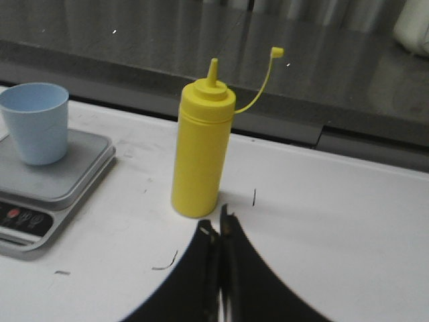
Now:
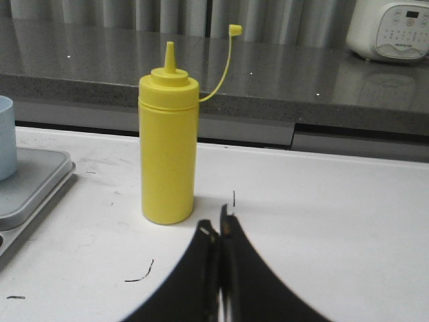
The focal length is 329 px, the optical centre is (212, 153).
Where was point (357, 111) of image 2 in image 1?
[388, 122]
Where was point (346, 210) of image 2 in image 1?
[358, 221]
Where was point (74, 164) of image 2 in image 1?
[114, 148]
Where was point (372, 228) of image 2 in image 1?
[379, 242]
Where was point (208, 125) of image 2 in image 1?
[239, 117]
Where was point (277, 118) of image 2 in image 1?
[307, 119]
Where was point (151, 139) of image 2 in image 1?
[186, 145]
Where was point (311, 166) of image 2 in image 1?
[333, 170]
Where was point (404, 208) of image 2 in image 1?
[415, 225]
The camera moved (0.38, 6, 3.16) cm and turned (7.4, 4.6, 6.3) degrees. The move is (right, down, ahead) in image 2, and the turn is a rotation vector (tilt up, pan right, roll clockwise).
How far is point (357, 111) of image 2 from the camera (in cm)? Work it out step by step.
Same point in image 1: (388, 122)
Lens distortion: small
With the camera's turn undone = (388, 122) rotated by (-7.4, -4.6, -6.3) degrees = (352, 148)
Disparity in y = 148 − 111 = 37 px
Pixels from centre = 148 − 153 = -5 px
Depth = (focal length × move down − pixels from centre × move ahead) ÷ disparity = (329 × 6 − (-5) × 3.16) ÷ 37 = (1974 − (-15.8)) ÷ 37 = 1989.8 ÷ 37 = 53.8 cm
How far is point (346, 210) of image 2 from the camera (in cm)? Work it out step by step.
Same point in image 1: (358, 221)
Lens distortion: small
With the camera's turn undone = (358, 221) rotated by (-7.4, -4.6, -6.3) degrees = (340, 248)
Disparity in y = 248 − 210 = 38 px
Pixels from centre = 248 − 153 = 95 px
Depth = (focal length × move down − pixels from centre × move ahead) ÷ disparity = (329 × 6 − 95 × 3.16) ÷ 38 = (1974 − 300.2) ÷ 38 = 1673.8 ÷ 38 = 44.0 cm
